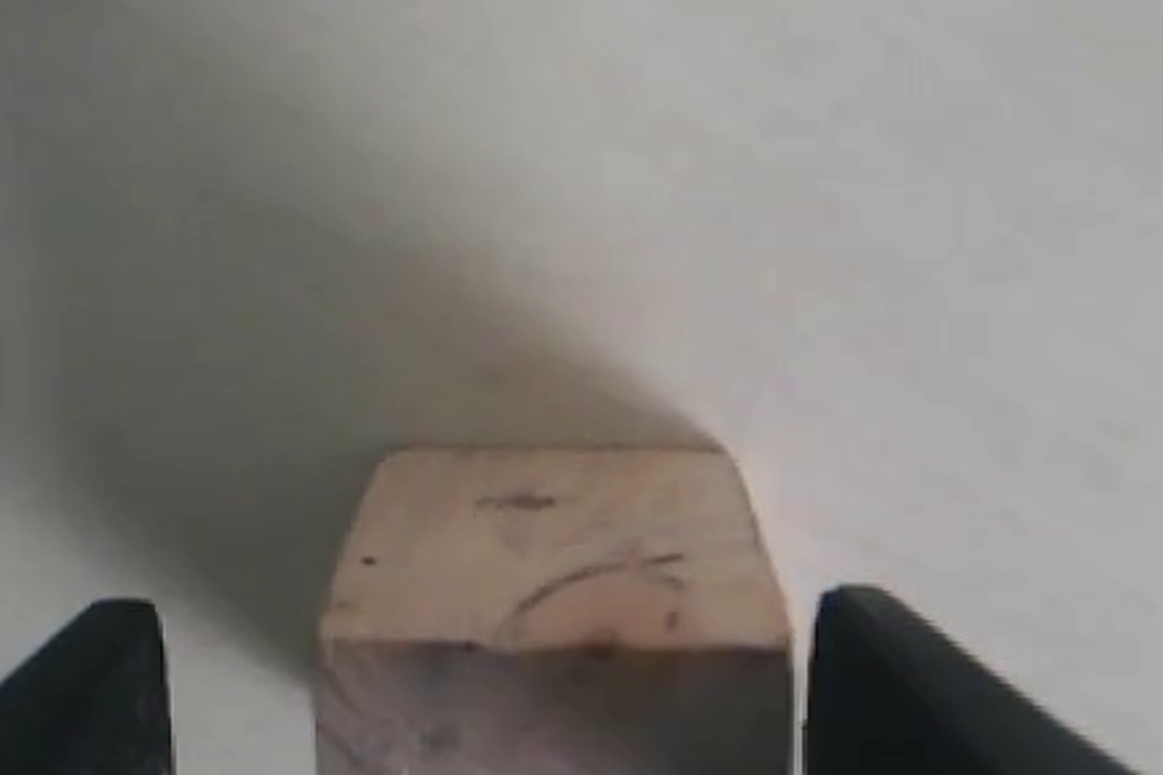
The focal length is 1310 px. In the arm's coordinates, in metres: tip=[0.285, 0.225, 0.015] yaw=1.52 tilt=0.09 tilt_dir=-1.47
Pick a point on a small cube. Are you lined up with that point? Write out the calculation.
Small cube: at (560, 725)
Where the gripper would land: (488, 696)
Gap right in the image ~ 0.007 m
Gap up in the image ~ 0.005 m, after correcting for the viewing angle (in raw pixels, the point is below the landing spot)
Image right, in the arm's axes = (cos(yaw), sin(yaw)) = (cos(1.52), sin(1.52)) = (0.051, 0.999)
Image up, in the arm's axes = (-sin(yaw), cos(yaw)) = (-0.999, 0.051)
Move = gap right * image right + gap up * image up = 0.007 * (0.051, 0.999) + 0.005 * (-0.999, 0.051) = (-0.005, 0.007) m
Goal = tip + move = (0.285, 0.225) + (-0.005, 0.007) = (0.280, 0.232) m
Distance to move = sqrt((-0.005)**2 + 0.007**2) = 0.009 m
Lined up (within 0.02 m)? 0.009 < 0.02, so yes
